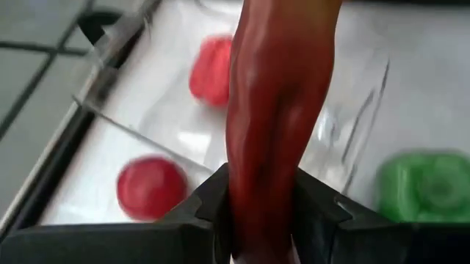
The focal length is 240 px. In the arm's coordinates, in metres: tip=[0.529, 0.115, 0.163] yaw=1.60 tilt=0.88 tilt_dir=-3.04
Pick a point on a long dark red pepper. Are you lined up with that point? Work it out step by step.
Long dark red pepper: pixel (279, 110)
Where the gripper would land if lowered vertically: (259, 175)
Gap right in the image ≈ 0.007 m
Gap up in the image ≈ 0.002 m
Image right, in the arm's axes = (cos(yaw), sin(yaw)) = (cos(1.60), sin(1.60)) = (-0.029, 1.000)
Image up, in the arm's axes = (-sin(yaw), cos(yaw)) = (-1.000, -0.029)
Move = gap right * image right + gap up * image up = 0.007 * (-0.029, 1.000) + 0.002 * (-1.000, -0.029) = (-0.002, 0.007) m
New position = tip + move = (0.529, 0.115) + (-0.002, 0.007) = (0.527, 0.122) m
Distance to move = sqrt((-0.002)^2 + 0.007^2) = 0.007 m
Lined up (within 0.02 m)? 0.007 < 0.02, so yes
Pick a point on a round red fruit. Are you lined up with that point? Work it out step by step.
Round red fruit: pixel (150, 186)
Where the gripper would land if lowered vertically: (259, 175)
Gap right in the image ≈ -0.100 m
Gap up in the image ≈ 0.030 m (measured in the arm's xy plane; from this camera angle, the point appears below the landing spot)
Image right, in the arm's axes = (cos(yaw), sin(yaw)) = (cos(1.60), sin(1.60)) = (-0.029, 1.000)
Image up, in the arm's axes = (-sin(yaw), cos(yaw)) = (-1.000, -0.029)
Move = gap right * image right + gap up * image up = -0.100 * (-0.029, 1.000) + 0.030 * (-1.000, -0.029) = (-0.027, -0.101) m
New position = tip + move = (0.529, 0.115) + (-0.027, -0.101) = (0.502, 0.014) m
Distance to move = sqrt((-0.027)^2 + (-0.101)^2) = 0.105 m
Lined up (within 0.02 m)? 0.105 >= 0.02, so no
